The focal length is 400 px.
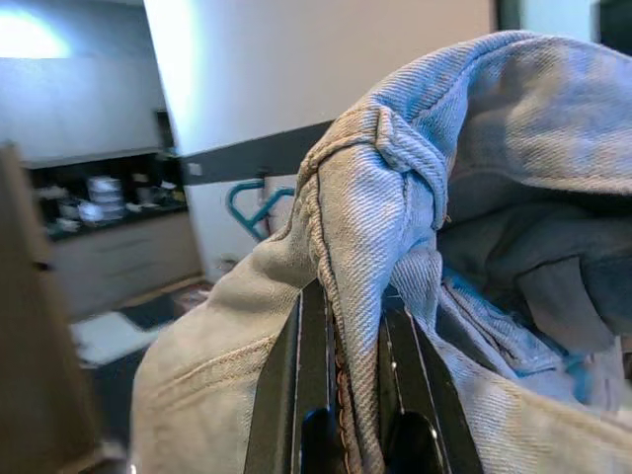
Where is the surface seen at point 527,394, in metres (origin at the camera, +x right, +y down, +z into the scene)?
(0.047, 0.036, 0.092)

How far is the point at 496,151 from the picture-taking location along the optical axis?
0.431 ft

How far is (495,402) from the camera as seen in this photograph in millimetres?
92

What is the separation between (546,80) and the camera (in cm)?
11.8

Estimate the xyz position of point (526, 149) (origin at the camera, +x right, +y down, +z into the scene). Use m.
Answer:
(0.064, -0.027, 0.125)

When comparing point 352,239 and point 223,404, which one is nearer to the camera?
point 352,239

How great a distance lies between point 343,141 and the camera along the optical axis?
0.316 feet

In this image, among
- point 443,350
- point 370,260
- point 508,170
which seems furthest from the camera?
point 508,170

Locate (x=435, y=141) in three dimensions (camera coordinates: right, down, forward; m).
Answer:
(0.032, -0.026, 0.112)

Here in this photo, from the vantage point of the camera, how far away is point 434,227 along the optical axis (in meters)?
0.108

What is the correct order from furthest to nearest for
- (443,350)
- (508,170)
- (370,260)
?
(508,170) > (443,350) > (370,260)

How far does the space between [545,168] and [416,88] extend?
4.9 centimetres

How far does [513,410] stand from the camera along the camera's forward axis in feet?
0.296

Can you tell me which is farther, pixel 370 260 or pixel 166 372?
pixel 166 372

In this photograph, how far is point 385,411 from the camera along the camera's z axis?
2.80 inches

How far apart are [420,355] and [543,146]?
0.084 m

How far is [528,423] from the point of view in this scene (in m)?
0.088

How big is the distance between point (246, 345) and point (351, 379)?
2.08 inches

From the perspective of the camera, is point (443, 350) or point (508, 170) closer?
point (443, 350)

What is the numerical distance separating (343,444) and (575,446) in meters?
0.052

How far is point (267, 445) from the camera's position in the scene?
0.064m

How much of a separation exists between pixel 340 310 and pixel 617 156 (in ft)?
0.327

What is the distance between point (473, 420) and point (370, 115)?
75mm
